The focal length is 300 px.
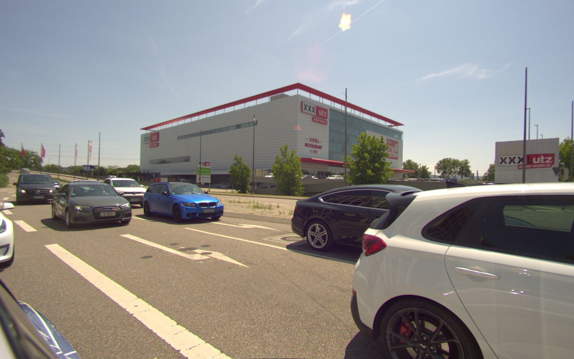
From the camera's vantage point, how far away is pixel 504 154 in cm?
3067

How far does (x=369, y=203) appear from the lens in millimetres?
2590

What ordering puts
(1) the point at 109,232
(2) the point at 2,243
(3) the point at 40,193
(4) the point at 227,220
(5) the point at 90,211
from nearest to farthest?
(2) the point at 2,243
(1) the point at 109,232
(5) the point at 90,211
(4) the point at 227,220
(3) the point at 40,193

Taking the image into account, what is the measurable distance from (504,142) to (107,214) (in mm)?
35745

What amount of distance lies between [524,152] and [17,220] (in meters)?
38.6

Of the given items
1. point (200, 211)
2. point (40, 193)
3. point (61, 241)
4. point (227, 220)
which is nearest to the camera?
point (61, 241)

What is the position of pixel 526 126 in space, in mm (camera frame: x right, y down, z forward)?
(20479, -4262, 25068)

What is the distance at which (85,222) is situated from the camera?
908cm

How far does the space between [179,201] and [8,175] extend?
244 ft

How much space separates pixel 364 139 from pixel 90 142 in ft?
235

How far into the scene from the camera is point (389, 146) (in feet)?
111

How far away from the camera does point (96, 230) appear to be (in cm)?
882

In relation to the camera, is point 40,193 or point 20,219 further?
point 40,193

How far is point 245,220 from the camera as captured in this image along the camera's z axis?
458 inches

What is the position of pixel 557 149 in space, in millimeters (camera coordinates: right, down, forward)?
(25527, -2615, 27680)

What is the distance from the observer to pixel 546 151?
28210 millimetres

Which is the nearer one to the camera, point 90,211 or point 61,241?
point 61,241

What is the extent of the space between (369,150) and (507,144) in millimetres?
13668

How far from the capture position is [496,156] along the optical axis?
31.2 metres

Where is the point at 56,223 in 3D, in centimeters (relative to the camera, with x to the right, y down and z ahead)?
(-775, 151, 1025)

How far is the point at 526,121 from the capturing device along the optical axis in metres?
25.1

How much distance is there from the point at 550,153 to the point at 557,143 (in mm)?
1039

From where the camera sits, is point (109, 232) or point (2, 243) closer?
point (2, 243)
